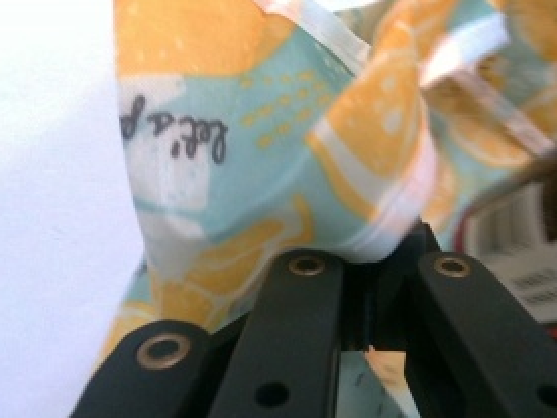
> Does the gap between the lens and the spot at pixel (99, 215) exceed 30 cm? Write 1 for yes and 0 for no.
0
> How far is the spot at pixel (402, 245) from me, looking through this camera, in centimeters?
8.5 cm
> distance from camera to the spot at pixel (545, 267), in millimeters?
107 mm
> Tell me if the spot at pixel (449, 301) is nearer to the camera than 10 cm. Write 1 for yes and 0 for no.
1
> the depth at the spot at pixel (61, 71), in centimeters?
15.3 cm
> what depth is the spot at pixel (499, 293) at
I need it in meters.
0.066 m
